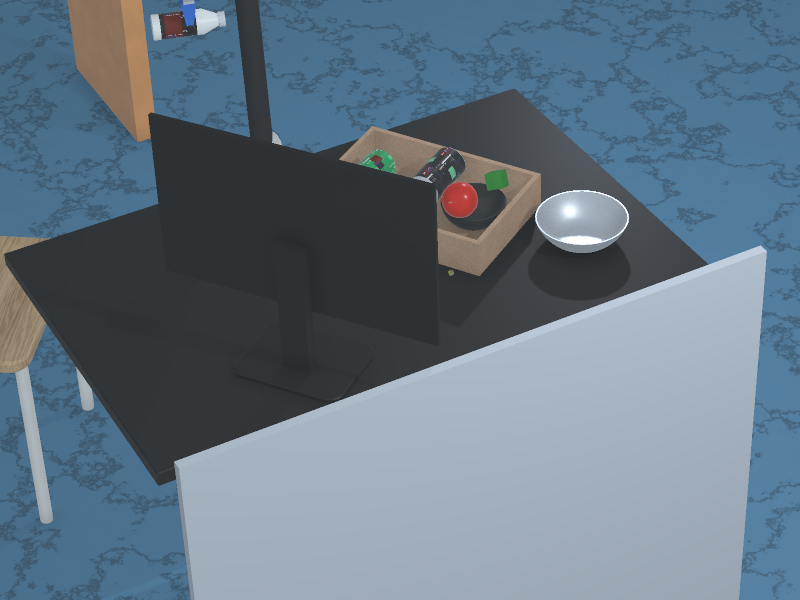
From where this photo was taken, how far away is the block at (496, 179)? Maybe 4.53 m.
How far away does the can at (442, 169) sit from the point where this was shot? 4.54 m, roughly.
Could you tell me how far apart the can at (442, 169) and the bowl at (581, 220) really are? About 0.29 m apart.
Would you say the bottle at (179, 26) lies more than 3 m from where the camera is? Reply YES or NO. YES.
